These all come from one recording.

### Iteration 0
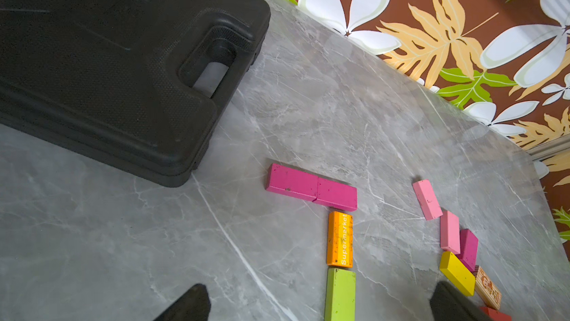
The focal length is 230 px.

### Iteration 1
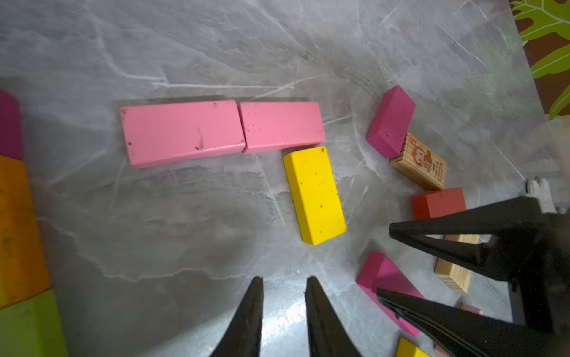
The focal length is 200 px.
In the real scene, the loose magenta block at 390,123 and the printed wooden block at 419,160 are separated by 45 millimeters, point to point.
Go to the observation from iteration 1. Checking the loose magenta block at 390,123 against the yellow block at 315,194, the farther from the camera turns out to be the loose magenta block.
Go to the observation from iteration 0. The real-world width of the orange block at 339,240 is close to 31 millimeters.
